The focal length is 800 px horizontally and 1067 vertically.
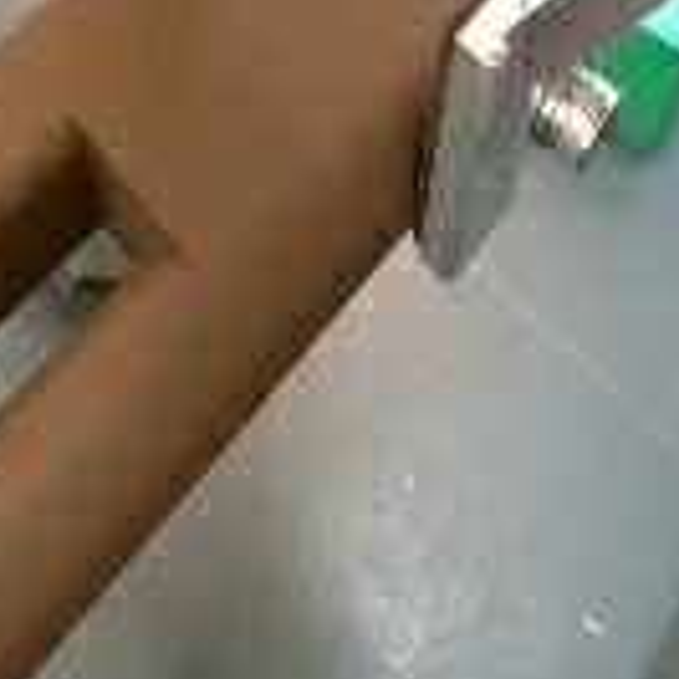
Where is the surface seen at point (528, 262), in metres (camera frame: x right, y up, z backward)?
(0.078, 0.025, -0.339)

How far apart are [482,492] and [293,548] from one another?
70mm

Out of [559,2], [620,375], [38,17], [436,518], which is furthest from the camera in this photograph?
[620,375]

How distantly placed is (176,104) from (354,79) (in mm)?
28

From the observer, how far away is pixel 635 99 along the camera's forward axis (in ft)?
1.151

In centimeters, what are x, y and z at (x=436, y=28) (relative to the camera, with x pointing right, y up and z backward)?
(1.6, 3.8, -12.7)

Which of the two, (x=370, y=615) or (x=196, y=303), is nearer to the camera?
(x=196, y=303)

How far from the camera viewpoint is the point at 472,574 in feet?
0.940

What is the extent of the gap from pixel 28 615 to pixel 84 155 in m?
0.051

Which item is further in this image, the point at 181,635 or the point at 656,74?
the point at 656,74

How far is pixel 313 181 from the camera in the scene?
0.378 ft

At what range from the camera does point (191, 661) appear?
26.8cm

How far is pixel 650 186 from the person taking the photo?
0.359m

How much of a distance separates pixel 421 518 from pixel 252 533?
6.0 centimetres

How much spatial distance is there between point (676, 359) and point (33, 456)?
283 mm

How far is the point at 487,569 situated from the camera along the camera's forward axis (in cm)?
28.8

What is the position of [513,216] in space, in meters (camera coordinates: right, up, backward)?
(0.074, 0.040, -0.347)

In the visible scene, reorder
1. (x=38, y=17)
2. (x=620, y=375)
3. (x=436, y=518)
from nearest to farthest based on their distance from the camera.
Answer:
1. (x=38, y=17)
2. (x=436, y=518)
3. (x=620, y=375)

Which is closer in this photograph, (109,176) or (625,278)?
(109,176)

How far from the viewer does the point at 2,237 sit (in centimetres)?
11.6

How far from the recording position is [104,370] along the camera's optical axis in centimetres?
10.3

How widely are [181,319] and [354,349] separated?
0.213 meters

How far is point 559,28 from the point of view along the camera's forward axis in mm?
104
